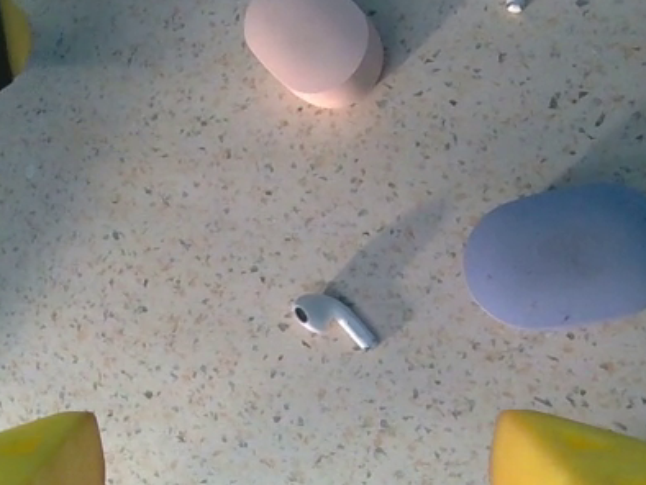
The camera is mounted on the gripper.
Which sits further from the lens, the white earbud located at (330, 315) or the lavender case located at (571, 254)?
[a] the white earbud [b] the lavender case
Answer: a
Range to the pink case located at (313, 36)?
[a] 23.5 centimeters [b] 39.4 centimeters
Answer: a
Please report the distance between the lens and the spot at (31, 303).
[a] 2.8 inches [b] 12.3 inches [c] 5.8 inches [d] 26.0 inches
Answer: b
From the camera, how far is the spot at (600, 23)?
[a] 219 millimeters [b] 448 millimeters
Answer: a
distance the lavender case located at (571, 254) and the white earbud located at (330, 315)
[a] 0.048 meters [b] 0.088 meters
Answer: b
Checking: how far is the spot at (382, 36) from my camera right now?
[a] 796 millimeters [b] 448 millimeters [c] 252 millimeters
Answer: c
